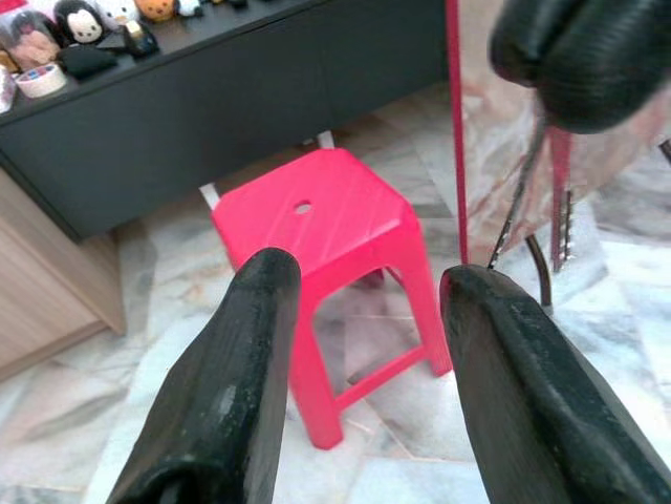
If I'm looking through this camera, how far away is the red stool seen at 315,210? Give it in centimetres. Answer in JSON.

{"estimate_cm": 66.3}

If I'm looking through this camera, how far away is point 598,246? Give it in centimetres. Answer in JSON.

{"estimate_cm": 105.1}

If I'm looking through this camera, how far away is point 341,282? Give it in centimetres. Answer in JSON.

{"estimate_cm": 61.5}

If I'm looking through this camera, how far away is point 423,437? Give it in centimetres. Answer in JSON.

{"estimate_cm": 82.9}

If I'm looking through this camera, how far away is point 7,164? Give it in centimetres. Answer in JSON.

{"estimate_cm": 93.0}

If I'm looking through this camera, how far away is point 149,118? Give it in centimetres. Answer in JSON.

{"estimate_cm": 99.9}

